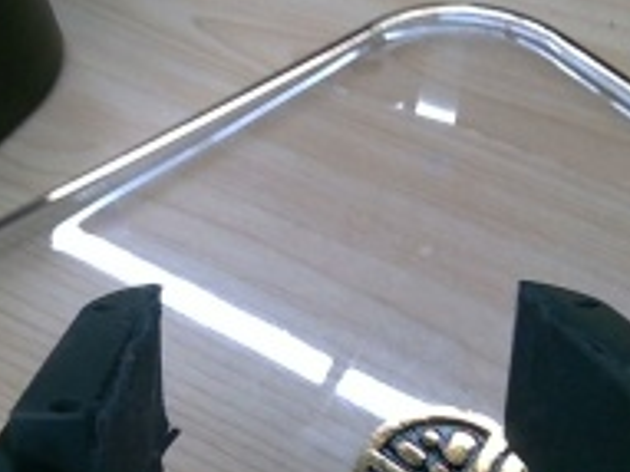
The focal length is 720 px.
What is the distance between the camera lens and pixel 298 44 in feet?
0.768

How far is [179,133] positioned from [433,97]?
0.076 m

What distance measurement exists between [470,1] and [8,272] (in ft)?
0.549

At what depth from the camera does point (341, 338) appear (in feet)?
0.558

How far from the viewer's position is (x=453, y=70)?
22.3 centimetres

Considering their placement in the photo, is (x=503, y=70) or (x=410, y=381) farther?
(x=503, y=70)

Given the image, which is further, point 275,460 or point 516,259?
point 516,259

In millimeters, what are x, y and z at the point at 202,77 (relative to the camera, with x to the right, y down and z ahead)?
(-35, -49, 226)

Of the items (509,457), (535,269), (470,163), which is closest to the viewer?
(509,457)

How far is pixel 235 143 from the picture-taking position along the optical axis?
0.686ft

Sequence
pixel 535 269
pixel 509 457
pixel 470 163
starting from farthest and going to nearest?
1. pixel 470 163
2. pixel 535 269
3. pixel 509 457

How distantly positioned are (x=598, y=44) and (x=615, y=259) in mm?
80

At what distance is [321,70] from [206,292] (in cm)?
8.5

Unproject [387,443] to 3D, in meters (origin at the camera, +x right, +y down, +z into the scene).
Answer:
(0.013, 0.037, 0.126)

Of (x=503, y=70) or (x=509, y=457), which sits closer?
(x=509, y=457)

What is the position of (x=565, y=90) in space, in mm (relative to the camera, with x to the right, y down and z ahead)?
(73, -42, 216)

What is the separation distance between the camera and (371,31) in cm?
23.6

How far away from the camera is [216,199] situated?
0.646ft

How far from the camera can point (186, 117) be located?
0.217 metres

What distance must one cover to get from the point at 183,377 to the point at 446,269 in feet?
0.230

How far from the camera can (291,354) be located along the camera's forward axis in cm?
16.8

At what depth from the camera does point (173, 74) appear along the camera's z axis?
22.8 cm

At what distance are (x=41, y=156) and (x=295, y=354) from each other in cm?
10.1
